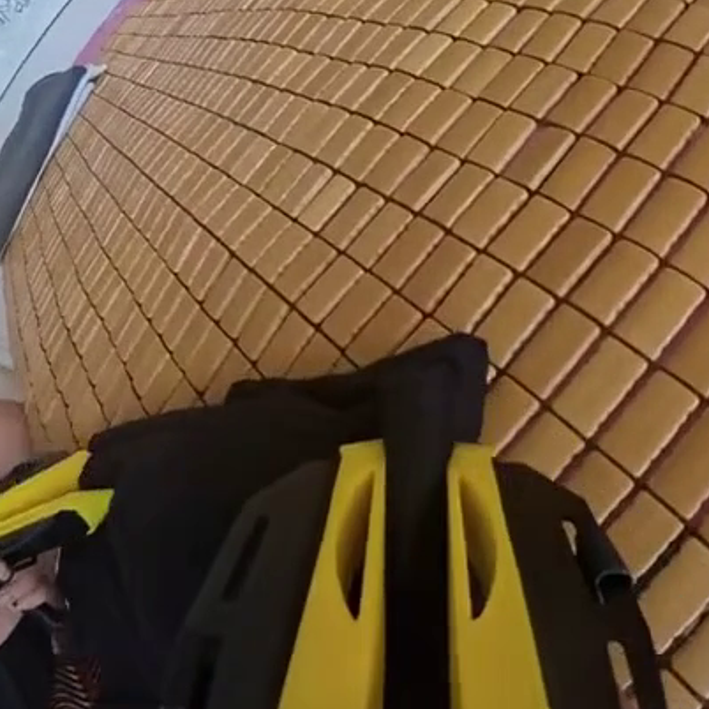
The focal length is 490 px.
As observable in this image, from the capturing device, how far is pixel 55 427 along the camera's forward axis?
434 millimetres

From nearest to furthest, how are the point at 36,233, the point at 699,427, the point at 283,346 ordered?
1. the point at 699,427
2. the point at 283,346
3. the point at 36,233

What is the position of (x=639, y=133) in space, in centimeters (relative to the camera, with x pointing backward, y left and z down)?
(-21.1, -13.7, -11.7)

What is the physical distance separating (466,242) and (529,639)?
0.699ft

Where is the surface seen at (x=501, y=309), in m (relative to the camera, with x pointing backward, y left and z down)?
(-0.222, -0.067, -0.022)

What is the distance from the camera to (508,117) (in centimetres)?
25.8

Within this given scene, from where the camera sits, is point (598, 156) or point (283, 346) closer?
point (598, 156)

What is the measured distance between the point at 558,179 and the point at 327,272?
0.137 metres

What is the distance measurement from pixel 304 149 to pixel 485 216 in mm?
162

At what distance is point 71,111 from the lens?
0.767 meters

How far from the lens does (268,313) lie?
304 mm

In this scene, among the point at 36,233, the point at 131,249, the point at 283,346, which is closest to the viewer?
the point at 283,346

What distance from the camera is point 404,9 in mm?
343

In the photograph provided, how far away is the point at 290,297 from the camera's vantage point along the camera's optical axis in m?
0.298

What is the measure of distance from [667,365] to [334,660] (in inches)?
6.84

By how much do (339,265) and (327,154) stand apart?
94 millimetres

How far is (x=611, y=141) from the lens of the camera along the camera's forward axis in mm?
218

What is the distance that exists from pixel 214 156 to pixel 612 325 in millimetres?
354

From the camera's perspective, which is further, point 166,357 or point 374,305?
point 166,357

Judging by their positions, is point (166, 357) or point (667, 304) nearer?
point (667, 304)

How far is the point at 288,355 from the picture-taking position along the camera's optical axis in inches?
11.17

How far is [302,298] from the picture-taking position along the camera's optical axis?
29.3cm

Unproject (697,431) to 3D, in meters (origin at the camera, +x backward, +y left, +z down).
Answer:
(-0.156, -0.129, 0.025)
